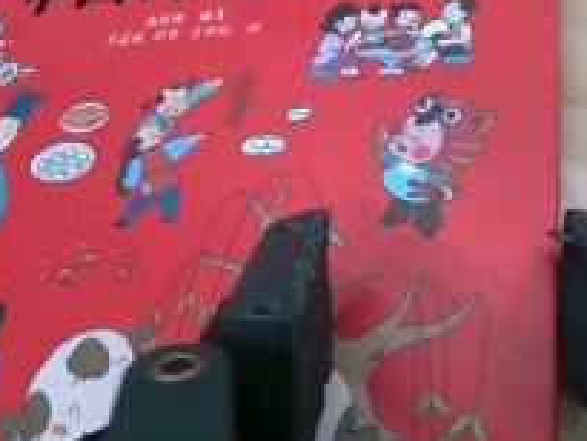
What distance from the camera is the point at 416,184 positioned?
0.335ft

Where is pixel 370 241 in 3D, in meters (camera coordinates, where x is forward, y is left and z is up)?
(0.101, -0.013, -0.003)

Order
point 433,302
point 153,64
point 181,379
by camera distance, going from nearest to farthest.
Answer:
point 181,379
point 433,302
point 153,64

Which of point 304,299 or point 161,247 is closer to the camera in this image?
point 304,299

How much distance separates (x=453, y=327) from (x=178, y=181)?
2.47 inches

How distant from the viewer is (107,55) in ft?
0.526

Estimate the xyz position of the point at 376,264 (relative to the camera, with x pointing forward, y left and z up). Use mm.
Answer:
(99, -13, -7)

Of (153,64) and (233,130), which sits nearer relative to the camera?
(233,130)

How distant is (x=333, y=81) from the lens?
0.407 ft

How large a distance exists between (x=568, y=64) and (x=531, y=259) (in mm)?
57

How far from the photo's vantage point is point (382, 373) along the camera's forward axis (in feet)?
0.300

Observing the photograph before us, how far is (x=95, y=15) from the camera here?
0.172 metres

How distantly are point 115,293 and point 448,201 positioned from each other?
0.201 feet

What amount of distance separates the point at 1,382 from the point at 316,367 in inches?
2.58

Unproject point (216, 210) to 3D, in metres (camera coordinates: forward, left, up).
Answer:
(0.118, 0.014, 0.002)

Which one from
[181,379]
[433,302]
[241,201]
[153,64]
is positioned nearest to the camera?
[181,379]

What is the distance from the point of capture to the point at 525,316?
0.286 ft

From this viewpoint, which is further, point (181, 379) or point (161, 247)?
point (161, 247)

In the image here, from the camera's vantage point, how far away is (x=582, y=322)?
0.079 m

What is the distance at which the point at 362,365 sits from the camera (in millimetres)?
93

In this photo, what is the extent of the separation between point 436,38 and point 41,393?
0.312ft

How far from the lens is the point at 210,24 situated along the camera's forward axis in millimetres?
151

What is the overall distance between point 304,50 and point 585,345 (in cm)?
8.4
